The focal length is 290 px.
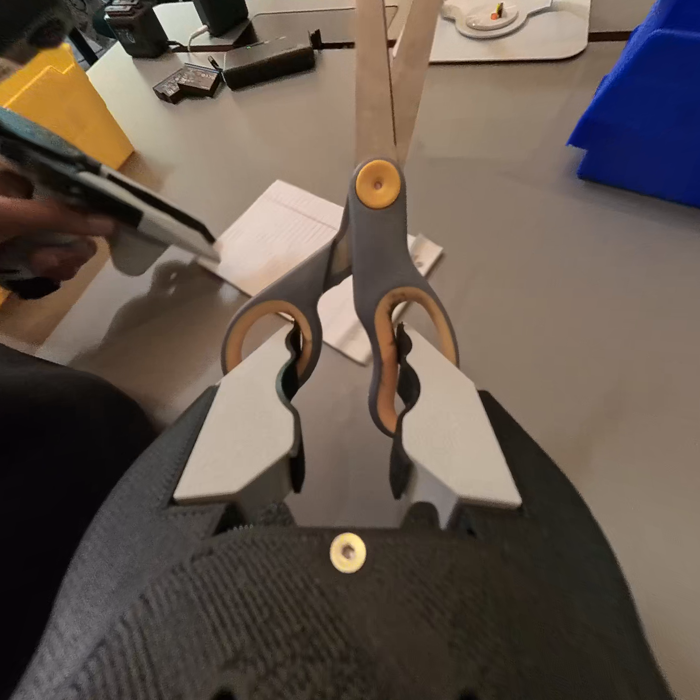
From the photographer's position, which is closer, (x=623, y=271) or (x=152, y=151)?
(x=623, y=271)

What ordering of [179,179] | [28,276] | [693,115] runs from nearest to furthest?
[693,115]
[28,276]
[179,179]

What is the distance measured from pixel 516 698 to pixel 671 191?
0.358 meters

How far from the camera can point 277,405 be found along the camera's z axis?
0.278ft

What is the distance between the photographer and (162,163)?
1.252 ft

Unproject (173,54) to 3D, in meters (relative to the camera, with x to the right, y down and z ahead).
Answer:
(-0.302, -0.506, 0.503)

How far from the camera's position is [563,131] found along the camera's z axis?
29.7 centimetres

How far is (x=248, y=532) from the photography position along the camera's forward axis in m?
0.053

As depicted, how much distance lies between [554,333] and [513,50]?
37.5cm

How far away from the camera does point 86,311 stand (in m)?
0.301

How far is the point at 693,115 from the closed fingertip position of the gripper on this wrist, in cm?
27.3

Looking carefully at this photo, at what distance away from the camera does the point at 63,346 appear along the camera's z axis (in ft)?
0.943

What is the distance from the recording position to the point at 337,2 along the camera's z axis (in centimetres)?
48.1

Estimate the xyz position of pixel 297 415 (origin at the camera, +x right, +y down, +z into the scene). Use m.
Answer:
(-0.015, 0.018, 0.082)

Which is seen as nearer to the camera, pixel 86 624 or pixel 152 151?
pixel 86 624

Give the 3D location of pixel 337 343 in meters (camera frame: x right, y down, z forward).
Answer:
(-0.011, -0.005, 0.242)

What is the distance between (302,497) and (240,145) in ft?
1.346

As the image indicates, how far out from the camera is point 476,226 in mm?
267

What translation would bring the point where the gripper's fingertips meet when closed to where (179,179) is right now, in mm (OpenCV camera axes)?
(-210, -196, 210)

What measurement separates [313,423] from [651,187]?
338 millimetres

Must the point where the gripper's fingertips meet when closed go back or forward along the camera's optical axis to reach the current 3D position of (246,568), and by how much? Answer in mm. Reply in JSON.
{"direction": "back", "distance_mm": 105}

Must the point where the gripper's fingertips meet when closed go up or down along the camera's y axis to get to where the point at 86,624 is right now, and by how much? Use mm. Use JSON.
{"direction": "down", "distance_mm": 56}

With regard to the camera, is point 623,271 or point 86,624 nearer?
point 86,624

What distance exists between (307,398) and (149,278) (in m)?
0.222

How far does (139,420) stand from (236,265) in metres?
0.160

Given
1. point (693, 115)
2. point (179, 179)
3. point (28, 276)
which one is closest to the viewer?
point (693, 115)

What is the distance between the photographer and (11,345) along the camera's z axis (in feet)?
0.980
